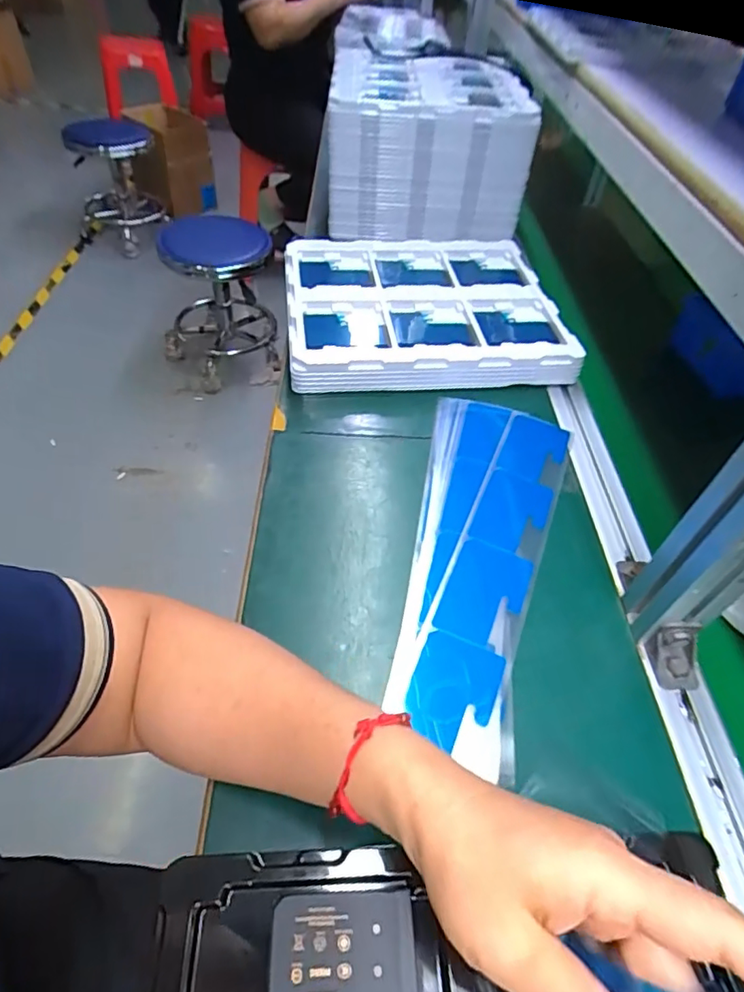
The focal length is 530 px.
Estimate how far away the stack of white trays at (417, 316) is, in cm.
65.8
